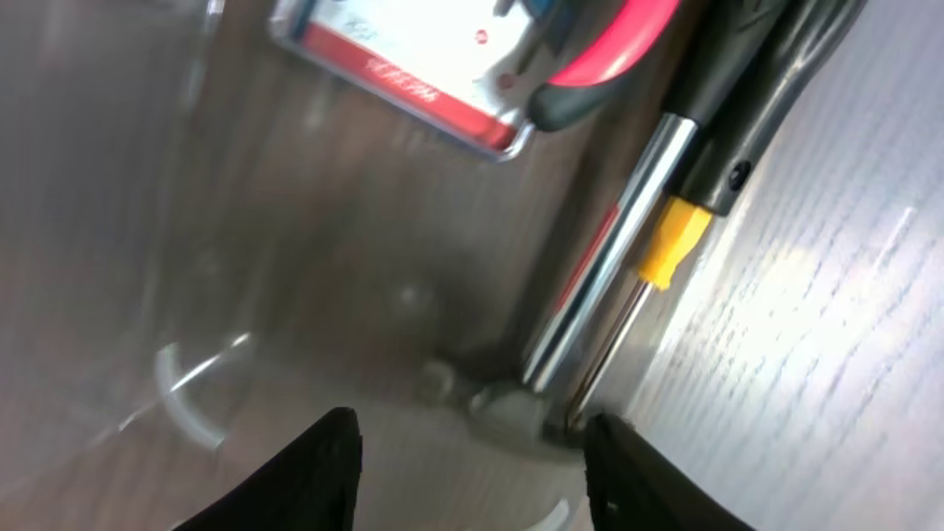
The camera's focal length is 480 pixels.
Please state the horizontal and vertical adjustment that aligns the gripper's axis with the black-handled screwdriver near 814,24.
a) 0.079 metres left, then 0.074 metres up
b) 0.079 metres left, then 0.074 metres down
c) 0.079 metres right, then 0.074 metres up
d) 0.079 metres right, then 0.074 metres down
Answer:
c
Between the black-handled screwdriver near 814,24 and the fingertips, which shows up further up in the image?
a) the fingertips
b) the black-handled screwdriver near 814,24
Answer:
b
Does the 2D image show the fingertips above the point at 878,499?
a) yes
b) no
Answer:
a
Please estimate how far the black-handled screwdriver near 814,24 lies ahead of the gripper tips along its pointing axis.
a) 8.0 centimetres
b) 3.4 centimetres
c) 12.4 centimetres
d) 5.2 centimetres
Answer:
d
